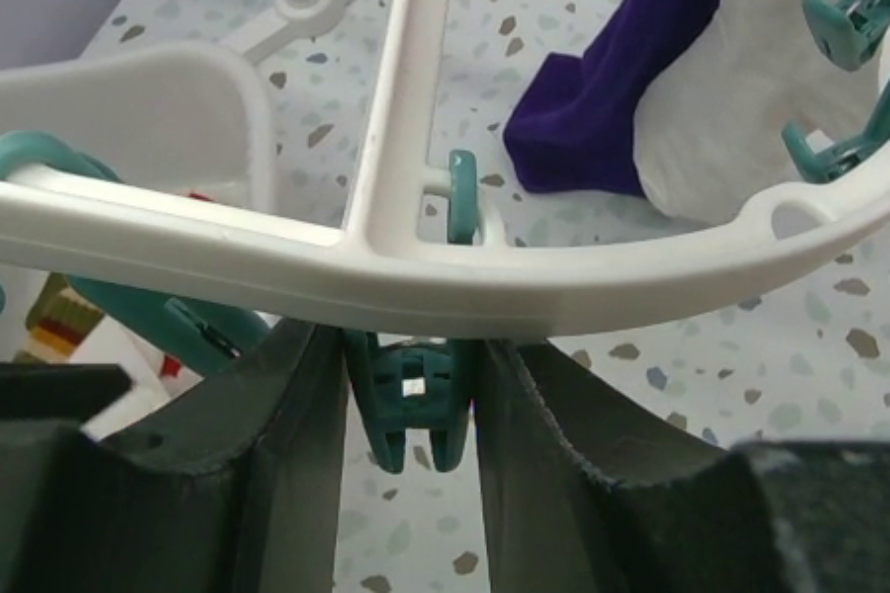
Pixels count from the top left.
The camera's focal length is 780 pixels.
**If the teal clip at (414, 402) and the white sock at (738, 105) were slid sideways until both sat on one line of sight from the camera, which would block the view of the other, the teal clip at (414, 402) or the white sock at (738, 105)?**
the teal clip

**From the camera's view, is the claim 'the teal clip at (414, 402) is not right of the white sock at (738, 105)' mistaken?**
no

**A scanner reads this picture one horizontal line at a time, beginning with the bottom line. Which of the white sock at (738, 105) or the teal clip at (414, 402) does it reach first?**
the teal clip

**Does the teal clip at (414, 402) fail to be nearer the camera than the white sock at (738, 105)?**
no

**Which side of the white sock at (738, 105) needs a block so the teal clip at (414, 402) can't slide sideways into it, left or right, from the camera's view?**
left

